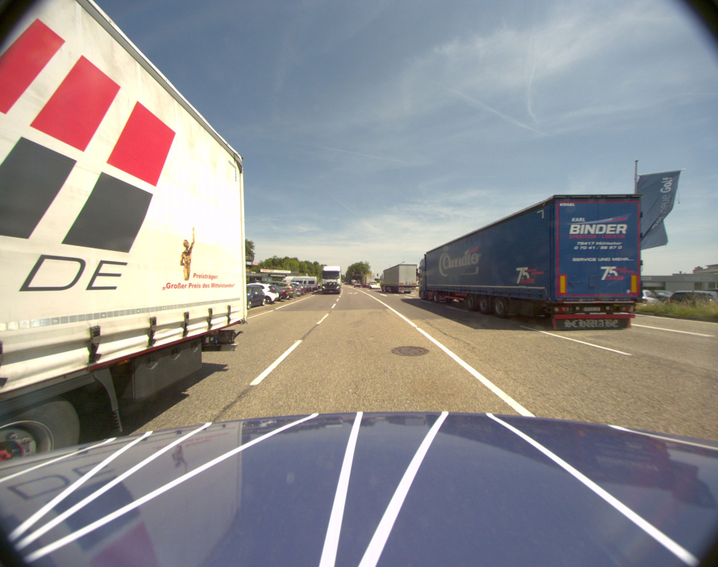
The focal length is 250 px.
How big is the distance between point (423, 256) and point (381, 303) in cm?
715

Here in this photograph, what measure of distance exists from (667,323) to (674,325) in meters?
0.26

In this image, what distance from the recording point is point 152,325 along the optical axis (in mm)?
2604

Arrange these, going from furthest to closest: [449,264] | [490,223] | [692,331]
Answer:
1. [449,264]
2. [490,223]
3. [692,331]

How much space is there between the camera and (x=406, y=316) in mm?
11247

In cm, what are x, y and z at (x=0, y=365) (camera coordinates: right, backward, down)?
(-229, -160, 50)

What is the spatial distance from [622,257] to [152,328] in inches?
398

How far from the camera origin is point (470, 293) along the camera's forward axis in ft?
46.6

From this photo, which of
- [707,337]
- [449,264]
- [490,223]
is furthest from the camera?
[449,264]

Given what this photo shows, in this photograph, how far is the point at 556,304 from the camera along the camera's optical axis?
8022 millimetres

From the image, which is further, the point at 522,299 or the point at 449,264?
the point at 449,264

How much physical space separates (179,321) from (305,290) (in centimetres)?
2763

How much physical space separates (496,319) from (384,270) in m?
38.6

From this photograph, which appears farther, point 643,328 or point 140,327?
point 643,328

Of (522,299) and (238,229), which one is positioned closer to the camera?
(238,229)

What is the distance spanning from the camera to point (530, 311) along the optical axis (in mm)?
8550

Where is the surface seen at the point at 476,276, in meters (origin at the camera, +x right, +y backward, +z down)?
(5.61, -12.16, -0.45)

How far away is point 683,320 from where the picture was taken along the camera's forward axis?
864 centimetres

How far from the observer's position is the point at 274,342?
738 centimetres

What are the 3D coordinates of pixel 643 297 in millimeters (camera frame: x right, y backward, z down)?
(7643, -6819, 301)

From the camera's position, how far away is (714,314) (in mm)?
9006

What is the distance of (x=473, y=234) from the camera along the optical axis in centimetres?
1237

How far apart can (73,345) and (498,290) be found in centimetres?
1144
